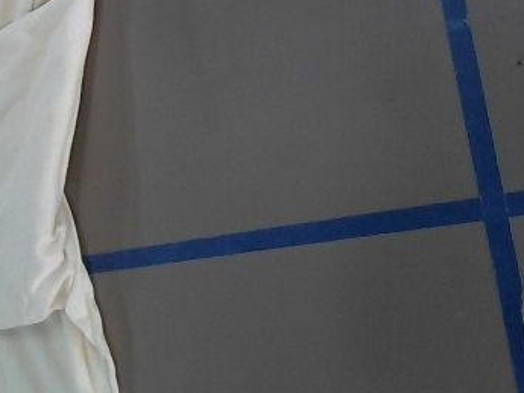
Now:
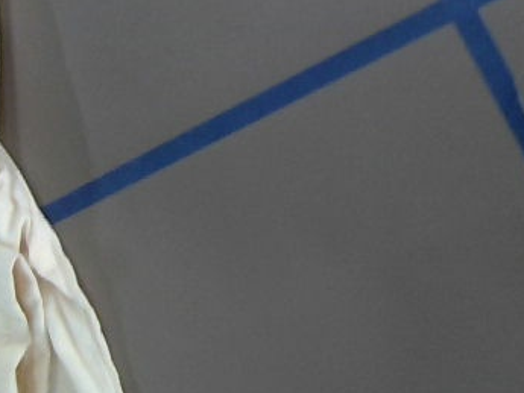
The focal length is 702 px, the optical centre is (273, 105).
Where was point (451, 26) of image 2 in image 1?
[481, 224]
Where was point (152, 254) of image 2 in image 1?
[173, 328]
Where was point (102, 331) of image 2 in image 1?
[116, 376]
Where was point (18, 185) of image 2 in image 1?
[71, 238]
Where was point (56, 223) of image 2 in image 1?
[95, 274]
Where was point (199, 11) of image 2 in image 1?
[261, 132]
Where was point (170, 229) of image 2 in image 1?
[193, 313]
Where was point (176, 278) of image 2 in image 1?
[190, 355]
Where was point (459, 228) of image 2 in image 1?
out of view
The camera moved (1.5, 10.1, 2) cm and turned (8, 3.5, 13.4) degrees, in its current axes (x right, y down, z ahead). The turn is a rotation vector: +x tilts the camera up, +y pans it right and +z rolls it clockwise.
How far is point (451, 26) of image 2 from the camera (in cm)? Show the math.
In image 1: (481, 224)
Lens distortion: small
Without the rotation = (481, 224) rotated by (-8, -3.5, -13.4) degrees = (474, 276)
Parallax in y = 276 - 26 = 250 px
Pixels from centre = 276 - 105 = 171 px
Depth = (focal length * move down - pixels from centre * move ahead) / parallax = (702 * 10.1 - 171 * 2) / 250 = (7090.2 - 342) / 250 = 6748.2 / 250 = 27.0 cm
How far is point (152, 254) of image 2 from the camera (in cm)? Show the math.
In image 1: (173, 328)
Lens distortion: small
Without the rotation = (173, 328) rotated by (-8, -3.5, -13.4) degrees = (192, 467)
Parallax in y = 467 - 254 = 213 px
Pixels from centre = 467 - 105 = 362 px
Depth = (focal length * move down - pixels from centre * move ahead) / parallax = (702 * 10.1 - 362 * 2) / 213 = (7090.2 - 724) / 213 = 6366.2 / 213 = 29.9 cm
